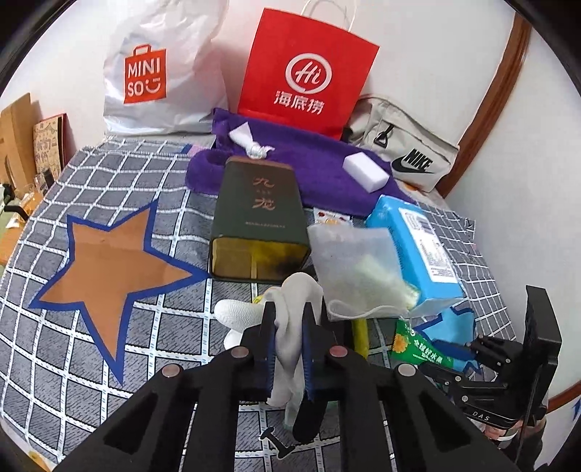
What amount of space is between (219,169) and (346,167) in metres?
0.26

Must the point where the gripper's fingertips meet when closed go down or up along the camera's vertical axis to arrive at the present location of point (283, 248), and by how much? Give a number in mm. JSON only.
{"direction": "up", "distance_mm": 38}

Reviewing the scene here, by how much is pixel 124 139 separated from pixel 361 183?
1.475 ft

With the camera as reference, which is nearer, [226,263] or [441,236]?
[226,263]

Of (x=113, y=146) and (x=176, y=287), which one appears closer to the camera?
(x=176, y=287)

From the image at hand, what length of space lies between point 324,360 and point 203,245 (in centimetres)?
17.7

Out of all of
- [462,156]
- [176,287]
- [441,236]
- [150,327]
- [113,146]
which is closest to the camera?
[150,327]

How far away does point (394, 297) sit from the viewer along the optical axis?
6.79 inches

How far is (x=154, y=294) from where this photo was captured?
16.9cm

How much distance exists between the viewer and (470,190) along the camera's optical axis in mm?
558

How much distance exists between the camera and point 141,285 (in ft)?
0.55

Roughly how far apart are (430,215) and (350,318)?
42.0 cm

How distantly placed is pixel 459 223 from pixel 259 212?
22.77 inches

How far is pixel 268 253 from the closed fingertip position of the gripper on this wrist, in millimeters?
59

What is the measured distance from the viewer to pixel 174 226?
21.8 cm

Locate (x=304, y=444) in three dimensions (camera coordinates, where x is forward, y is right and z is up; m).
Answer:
(0.128, 0.014, -0.152)

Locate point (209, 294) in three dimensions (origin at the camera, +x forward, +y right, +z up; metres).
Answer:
(0.188, -0.068, -0.038)

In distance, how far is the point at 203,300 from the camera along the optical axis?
183mm

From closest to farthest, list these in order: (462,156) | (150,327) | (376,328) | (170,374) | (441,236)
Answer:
1. (170,374)
2. (150,327)
3. (376,328)
4. (441,236)
5. (462,156)

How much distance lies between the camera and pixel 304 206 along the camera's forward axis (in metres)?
0.30

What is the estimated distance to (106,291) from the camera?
5.96 inches

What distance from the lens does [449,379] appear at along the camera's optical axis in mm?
152

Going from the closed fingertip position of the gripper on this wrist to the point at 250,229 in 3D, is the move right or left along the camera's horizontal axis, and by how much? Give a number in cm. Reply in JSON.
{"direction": "left", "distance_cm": 2.7}

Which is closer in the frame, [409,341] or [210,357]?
[210,357]

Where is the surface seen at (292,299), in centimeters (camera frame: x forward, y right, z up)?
(12.4, 0.3, -2.7)

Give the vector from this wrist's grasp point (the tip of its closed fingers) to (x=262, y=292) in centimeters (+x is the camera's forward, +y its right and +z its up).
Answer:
(7.5, -2.2, -0.3)

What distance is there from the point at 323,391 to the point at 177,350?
13.2cm
